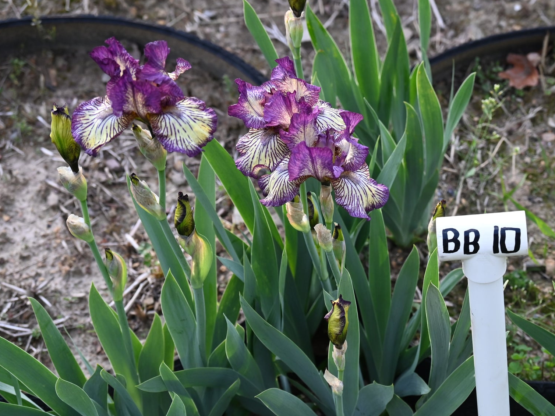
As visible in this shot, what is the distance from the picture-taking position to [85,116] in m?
1.01

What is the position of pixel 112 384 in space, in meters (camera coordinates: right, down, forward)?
(-0.33, 0.35, 1.20)

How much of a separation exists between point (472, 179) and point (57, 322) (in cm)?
157

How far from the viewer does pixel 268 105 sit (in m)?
1.05

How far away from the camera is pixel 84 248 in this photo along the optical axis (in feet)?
7.26

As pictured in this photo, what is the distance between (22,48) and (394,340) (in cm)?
217

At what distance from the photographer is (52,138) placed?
104cm

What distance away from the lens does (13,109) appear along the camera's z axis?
260 centimetres

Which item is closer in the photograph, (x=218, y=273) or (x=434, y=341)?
(x=434, y=341)

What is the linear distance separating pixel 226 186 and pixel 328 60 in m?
0.56

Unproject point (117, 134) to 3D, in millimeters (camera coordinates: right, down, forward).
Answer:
(-268, -123, 1017)

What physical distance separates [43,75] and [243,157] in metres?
1.94

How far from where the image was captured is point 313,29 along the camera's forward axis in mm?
1817

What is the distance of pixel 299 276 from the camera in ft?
5.18

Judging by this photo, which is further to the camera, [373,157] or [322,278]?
[373,157]

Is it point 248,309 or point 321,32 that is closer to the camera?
point 248,309

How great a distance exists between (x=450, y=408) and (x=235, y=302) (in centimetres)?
56

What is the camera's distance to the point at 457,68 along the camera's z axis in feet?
8.49

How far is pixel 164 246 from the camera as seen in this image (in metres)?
1.40

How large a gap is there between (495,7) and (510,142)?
812 mm

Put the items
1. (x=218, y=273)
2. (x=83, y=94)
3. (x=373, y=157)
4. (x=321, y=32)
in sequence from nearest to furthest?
(x=373, y=157)
(x=321, y=32)
(x=218, y=273)
(x=83, y=94)

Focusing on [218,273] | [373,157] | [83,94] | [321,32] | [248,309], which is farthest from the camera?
[83,94]

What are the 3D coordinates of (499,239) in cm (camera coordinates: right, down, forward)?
(36, 5, 99)
